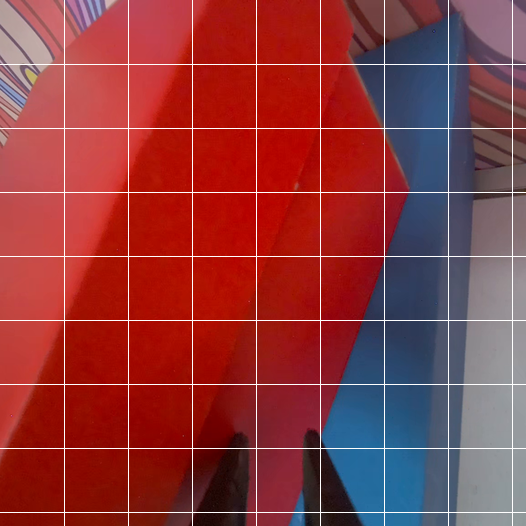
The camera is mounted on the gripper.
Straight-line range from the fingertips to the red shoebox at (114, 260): 3 inches.
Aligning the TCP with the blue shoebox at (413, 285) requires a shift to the right.
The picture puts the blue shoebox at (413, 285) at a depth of 6 inches.
